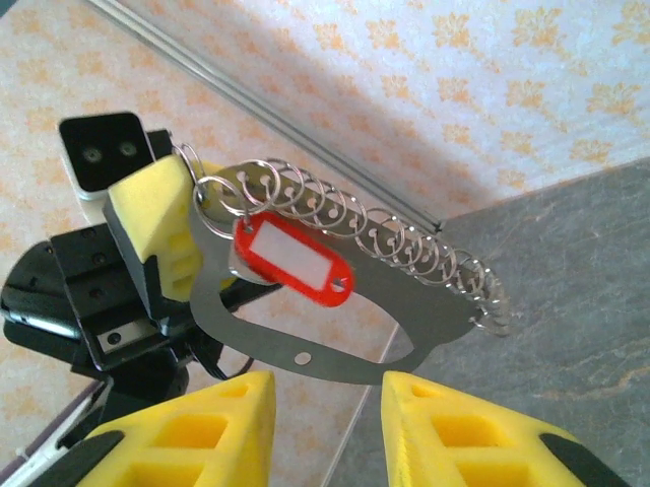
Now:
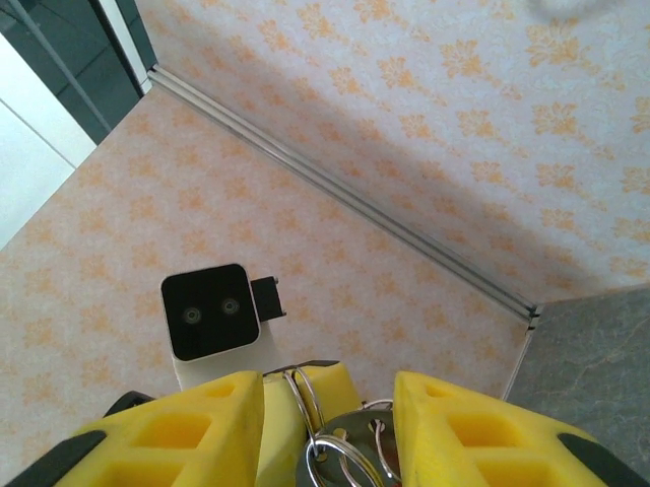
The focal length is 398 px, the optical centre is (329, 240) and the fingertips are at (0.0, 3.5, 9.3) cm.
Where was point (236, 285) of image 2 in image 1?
[132, 136]
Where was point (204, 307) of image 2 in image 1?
[104, 150]
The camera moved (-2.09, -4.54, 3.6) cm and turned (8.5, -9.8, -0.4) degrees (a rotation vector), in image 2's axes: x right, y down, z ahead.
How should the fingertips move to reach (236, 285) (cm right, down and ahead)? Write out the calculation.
In image 1: (132, 136)
Lens distortion: small
Corrected for the turn = (132, 136) rotated by (-8.5, 9.8, 0.4) degrees = (215, 201)
Parallax in y = 201 - 285 = -84 px
Pixels from centre = 201 - 240 = -39 px
Depth = (focal length * move down - pixels from centre * move ahead) / parallax = (398 * (-4.54) - (-39) * 3.6) / (-84) = (-1806.92 - (-140.4)) / (-84) = -1666.52 / (-84) = 19.8 cm
Right of the camera = (x - centre x) * depth / focal length = (236 - 329) * 19.8 / 398 = -4.6 cm
Down from the camera = (y - centre y) * depth / focal length = (285 - 240) * 19.8 / 398 = 2.2 cm
From the fingertips = (right, down, depth) - fingertips = (-4.6, 2.2, 19.8) - (0.0, 3.5, 9.3) = (-4.6, -1.3, 10.5) cm
Between the fingers? no
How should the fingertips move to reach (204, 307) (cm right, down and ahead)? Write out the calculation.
In image 1: (104, 150)
Lens distortion: small
Corrected for the turn = (104, 150) rotated by (-8.5, 9.8, 0.4) degrees = (191, 214)
Parallax in y = 214 - 307 = -93 px
Pixels from centre = 214 - 240 = -26 px
Depth = (focal length * move down - pixels from centre * move ahead) / parallax = (398 * (-4.54) - (-26) * 3.6) / (-93) = (-1806.92 - (-93.6)) / (-93) = -1713.32 / (-93) = 18.4 cm
Right of the camera = (x - centre x) * depth / focal length = (204 - 329) * 18.4 / 398 = -5.8 cm
Down from the camera = (y - centre y) * depth / focal length = (307 - 240) * 18.4 / 398 = 3.1 cm
From the fingertips = (right, down, depth) - fingertips = (-5.8, 3.1, 18.4) - (0.0, 3.5, 9.3) = (-5.8, -0.4, 9.1) cm
Between the fingers? no
